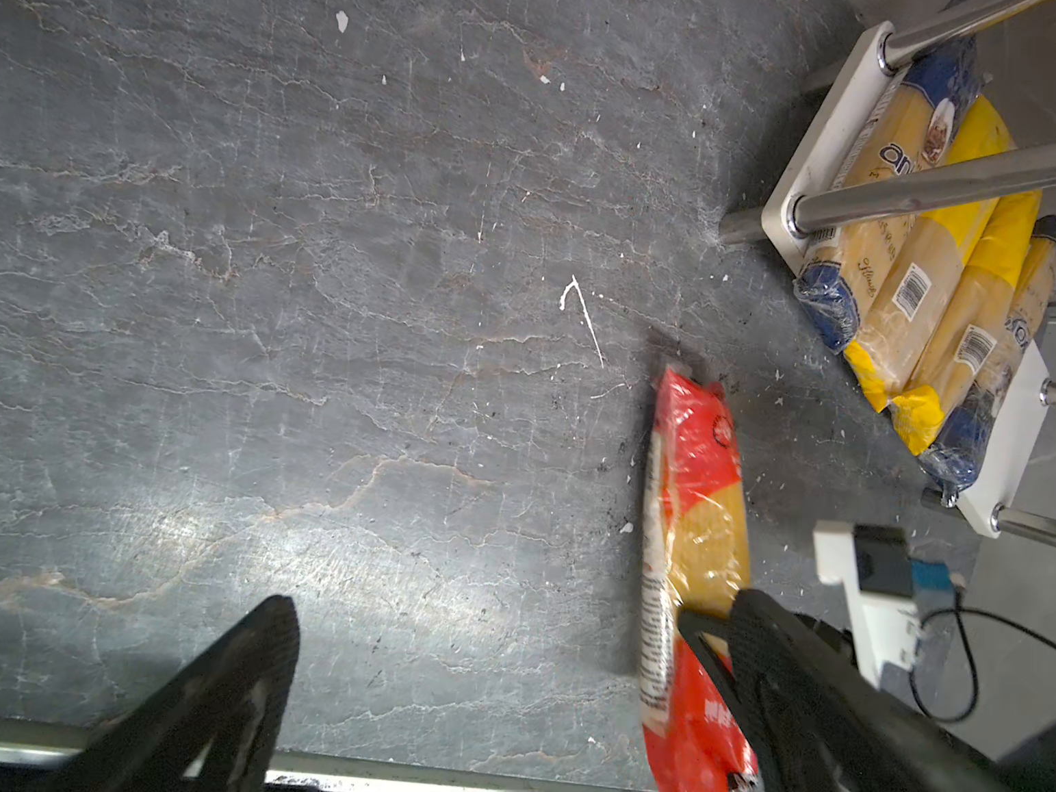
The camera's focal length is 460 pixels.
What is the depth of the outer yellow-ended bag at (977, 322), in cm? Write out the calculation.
Actual span ≈ 4.7 cm
Edges: (948, 307), (997, 333)
Span in pixels = √((997 - 948)² + (333 - 307)²) = 55 px
Depth = focal length · actual span / span in pixels = 460 · 4.7 / 55 = 39.3 cm
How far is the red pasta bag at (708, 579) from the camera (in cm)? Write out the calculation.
Actual span ≈ 7.6 cm
Edges: (642, 582), (748, 578)
Span in pixels = √((748 - 642)² + (582 - 578)²) = 106 px
Depth = focal length · actual span / span in pixels = 460 · 7.6 / 106 = 33.0 cm
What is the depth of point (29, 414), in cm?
21.8
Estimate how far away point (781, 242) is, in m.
0.344
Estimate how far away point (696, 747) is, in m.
0.303
